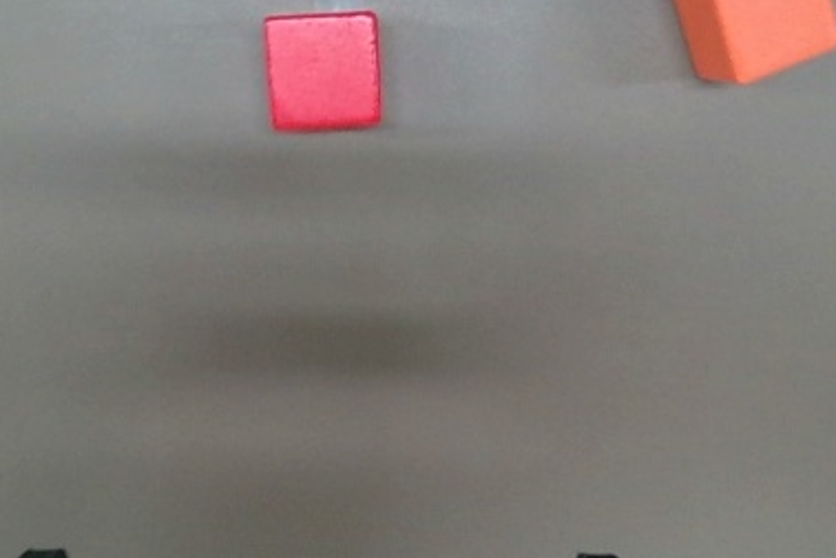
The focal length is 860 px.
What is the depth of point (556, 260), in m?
0.447
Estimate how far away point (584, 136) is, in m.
0.432
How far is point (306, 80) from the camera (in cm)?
37.6
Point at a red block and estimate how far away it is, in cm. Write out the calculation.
Pixel: (324, 56)
Opposite edges: (322, 14), (322, 129)
Size in the image = 129 - 14 = 115 px
True size ~ 5.0 cm
Depth = focal length * true size / size in the image = 860 * 5.0 / 115 = 37.4 cm
